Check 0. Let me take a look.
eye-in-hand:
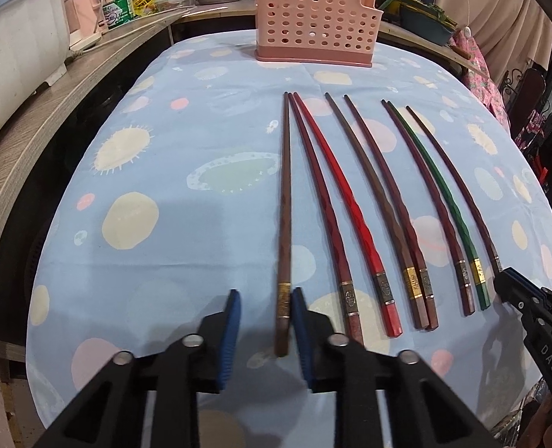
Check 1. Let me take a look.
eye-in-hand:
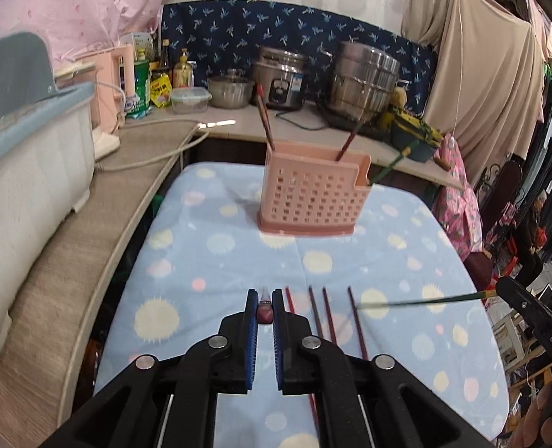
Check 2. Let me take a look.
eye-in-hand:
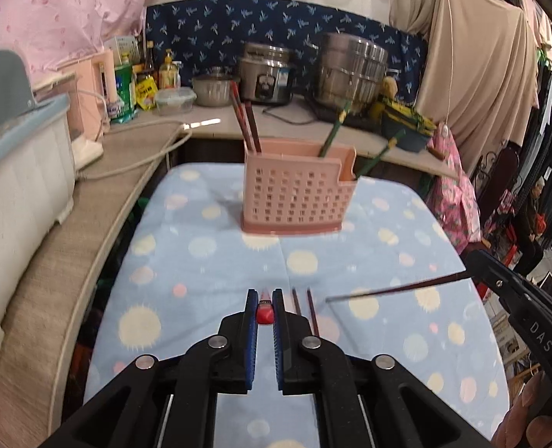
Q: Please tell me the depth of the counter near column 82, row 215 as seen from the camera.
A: 28.4 cm.
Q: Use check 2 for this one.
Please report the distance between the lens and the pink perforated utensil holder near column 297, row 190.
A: 35.3 cm.
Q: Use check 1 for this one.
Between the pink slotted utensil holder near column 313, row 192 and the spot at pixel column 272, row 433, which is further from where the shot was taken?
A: The pink slotted utensil holder near column 313, row 192.
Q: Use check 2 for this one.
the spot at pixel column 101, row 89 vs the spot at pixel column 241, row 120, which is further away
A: The spot at pixel column 101, row 89.
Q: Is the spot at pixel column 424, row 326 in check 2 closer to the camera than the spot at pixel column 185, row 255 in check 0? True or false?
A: False.
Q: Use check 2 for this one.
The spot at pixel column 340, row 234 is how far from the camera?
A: 42.8 cm.
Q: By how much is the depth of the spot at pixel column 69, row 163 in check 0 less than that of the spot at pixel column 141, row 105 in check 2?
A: 34.8 cm.
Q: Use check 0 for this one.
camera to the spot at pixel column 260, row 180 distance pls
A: 16.5 cm.
